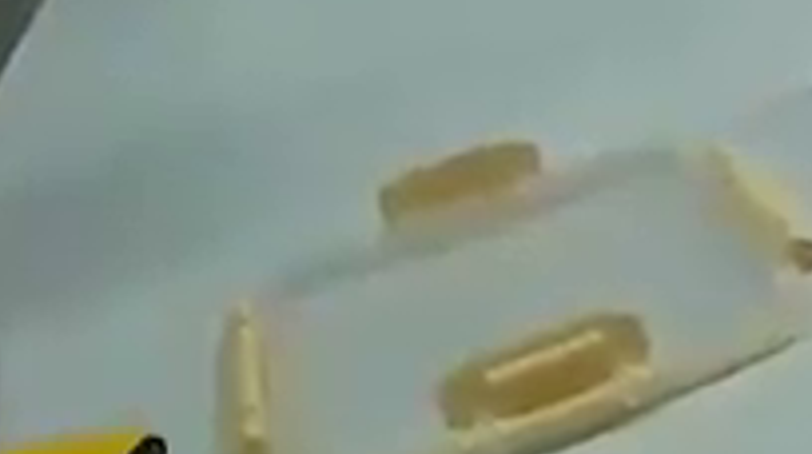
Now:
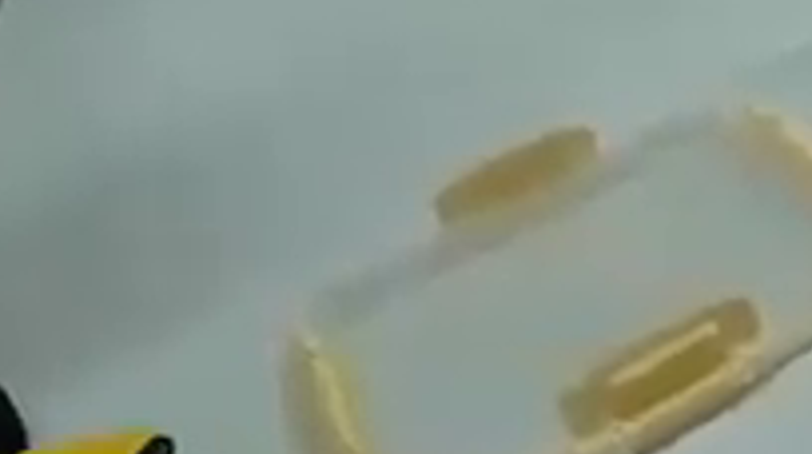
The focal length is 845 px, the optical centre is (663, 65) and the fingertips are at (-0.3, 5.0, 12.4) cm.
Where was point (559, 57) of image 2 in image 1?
[548, 80]
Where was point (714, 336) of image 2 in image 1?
[598, 347]
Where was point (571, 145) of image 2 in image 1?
[513, 159]
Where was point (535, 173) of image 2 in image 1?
[475, 181]
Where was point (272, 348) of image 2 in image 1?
[217, 316]
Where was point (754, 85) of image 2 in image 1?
[727, 127]
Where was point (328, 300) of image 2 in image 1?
[279, 282]
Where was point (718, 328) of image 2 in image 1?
[603, 340]
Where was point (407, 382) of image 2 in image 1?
[325, 361]
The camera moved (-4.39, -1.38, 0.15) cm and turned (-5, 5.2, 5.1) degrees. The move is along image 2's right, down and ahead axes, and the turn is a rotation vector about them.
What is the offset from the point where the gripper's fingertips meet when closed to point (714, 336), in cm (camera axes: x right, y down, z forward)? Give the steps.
Same point in image 1: (598, 347)
Lens distortion: small
Corrected for the turn = (598, 347) rotated by (5, -5.2, -5.1) degrees = (545, 277)
Disparity in x = 545 - 714 = -169 px
Pixels from centre = 545 - 663 = -118 px
Depth = (focal length × move right - pixels from centre × move ahead) / disparity = (845 × (-4.39) - (-118) × 0.15) / (-169) = (-3709.55 - (-17.7)) / (-169) = -3691.85 / (-169) = 21.8 cm
Right of the camera ≈ 1.4 cm
Down from the camera ≈ 7.3 cm
Offset = (right, down, depth) - fingertips = (1.4, 7.3, 21.8) - (-0.3, 5.0, 12.4) = (1.7, 2.3, 9.4) cm
Between the fingers? no
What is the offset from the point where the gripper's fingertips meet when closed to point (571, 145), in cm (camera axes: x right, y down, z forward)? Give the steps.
Same point in image 1: (513, 159)
Lens distortion: small
Corrected for the turn = (513, 159) rotated by (5, -5.2, -5.1) degrees = (440, 103)
Disparity in x = 440 - 571 = -131 px
Pixels from centre = 440 - 663 = -223 px
Depth = (focal length × move right - pixels from centre × move ahead) / disparity = (845 × (-4.39) - (-223) × 0.15) / (-131) = (-3709.55 - (-33.45)) / (-131) = -3676.1 / (-131) = 28.1 cm
Right of the camera = (x - centre x) × depth / focal length = (571 - 663) × 28.1 / 845 = -3.1 cm
Down from the camera = (y - centre y) × depth / focal length = (145 - 65) × 28.1 / 845 = 2.7 cm
Offset = (right, down, depth) - fingertips = (-3.1, 2.7, 28.1) - (-0.3, 5.0, 12.4) = (-2.8, -2.3, 15.7) cm
Between the fingers? no
